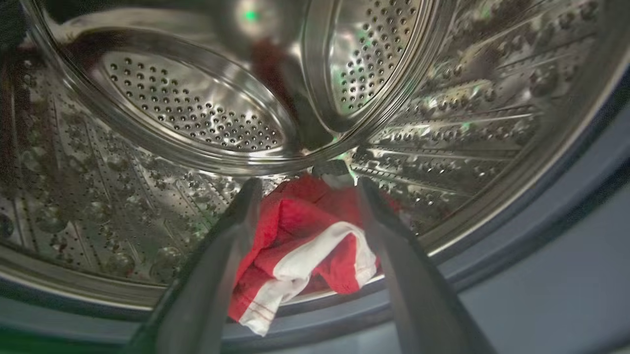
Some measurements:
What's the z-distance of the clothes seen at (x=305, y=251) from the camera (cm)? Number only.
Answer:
18.1
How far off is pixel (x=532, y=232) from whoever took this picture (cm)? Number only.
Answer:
14.4
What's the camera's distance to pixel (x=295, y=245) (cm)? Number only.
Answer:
18.7
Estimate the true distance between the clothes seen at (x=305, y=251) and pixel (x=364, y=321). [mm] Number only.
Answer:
73
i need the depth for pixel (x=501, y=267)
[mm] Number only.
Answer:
153
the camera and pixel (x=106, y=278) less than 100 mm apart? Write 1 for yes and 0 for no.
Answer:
0
